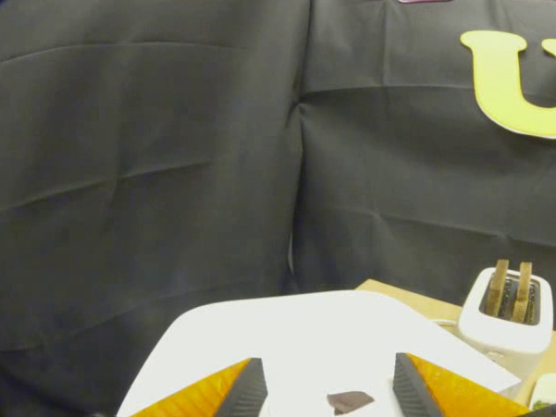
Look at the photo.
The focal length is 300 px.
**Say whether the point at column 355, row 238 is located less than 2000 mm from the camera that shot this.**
Yes.

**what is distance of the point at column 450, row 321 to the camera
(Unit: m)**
Maybe 0.534 m.

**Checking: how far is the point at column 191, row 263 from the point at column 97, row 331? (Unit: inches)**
Estimated: 14.8 in.

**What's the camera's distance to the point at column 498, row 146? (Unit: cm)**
The depth is 52.8 cm.

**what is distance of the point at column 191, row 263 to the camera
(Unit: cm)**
Maybe 80.2 cm.

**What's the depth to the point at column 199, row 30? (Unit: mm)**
675 mm, roughly.

